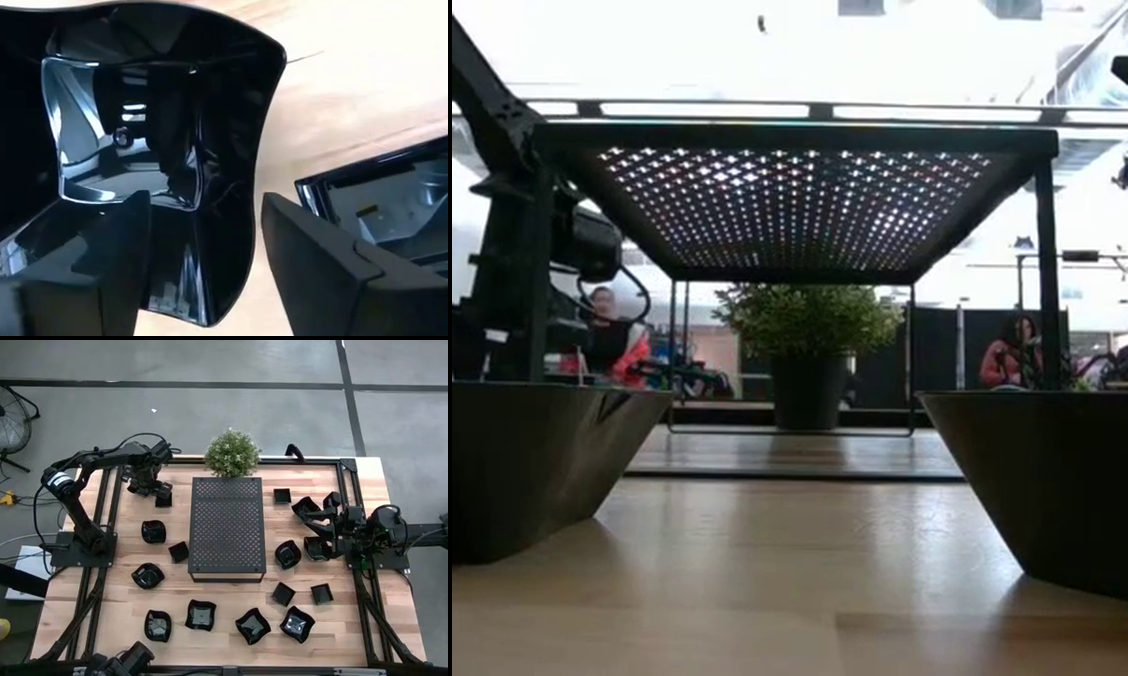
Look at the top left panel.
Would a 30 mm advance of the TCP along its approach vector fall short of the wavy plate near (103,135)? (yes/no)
No
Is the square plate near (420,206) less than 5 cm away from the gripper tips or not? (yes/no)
No
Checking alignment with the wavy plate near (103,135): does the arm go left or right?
left
